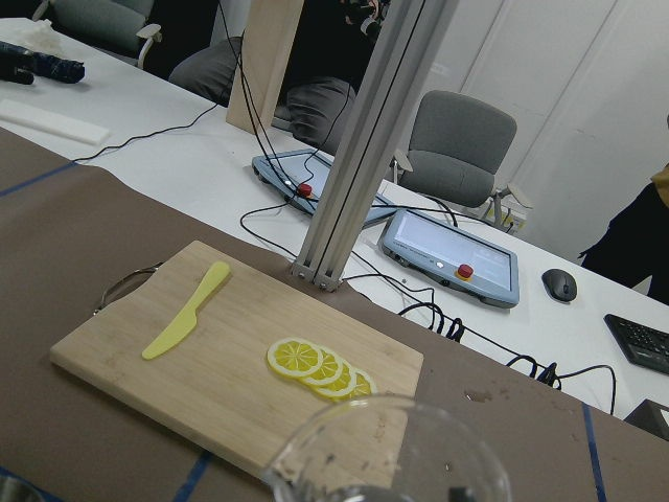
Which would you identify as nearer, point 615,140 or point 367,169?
point 367,169

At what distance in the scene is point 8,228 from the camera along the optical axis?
22.10 inches

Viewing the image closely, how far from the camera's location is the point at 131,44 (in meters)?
2.298

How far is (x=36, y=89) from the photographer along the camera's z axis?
108.1 centimetres

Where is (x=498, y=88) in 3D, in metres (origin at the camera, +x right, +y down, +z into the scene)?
(0.763, -0.757, 2.272)

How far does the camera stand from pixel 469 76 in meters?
2.283

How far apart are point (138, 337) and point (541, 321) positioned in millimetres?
800

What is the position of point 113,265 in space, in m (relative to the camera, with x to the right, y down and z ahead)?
(-0.262, 0.019, 0.569)

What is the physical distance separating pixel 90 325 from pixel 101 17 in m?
2.291

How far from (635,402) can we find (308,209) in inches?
27.70

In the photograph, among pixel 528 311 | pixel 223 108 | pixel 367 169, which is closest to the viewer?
pixel 367 169

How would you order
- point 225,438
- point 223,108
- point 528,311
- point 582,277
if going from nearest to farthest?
point 225,438, point 528,311, point 582,277, point 223,108

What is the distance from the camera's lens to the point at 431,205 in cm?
126.3

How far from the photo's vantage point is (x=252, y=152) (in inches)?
46.63

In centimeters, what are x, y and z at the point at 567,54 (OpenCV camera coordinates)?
(102.1, -85.8, 212.9)

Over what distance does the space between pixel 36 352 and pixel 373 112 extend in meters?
0.411

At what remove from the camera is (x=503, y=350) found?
0.856 m

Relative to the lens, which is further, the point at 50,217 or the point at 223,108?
the point at 223,108

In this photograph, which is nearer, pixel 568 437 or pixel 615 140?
pixel 568 437

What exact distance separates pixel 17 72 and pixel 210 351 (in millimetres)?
942

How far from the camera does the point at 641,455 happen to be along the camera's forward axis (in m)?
0.605

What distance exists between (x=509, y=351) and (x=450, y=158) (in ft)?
4.379

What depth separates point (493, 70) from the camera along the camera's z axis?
224.5 cm
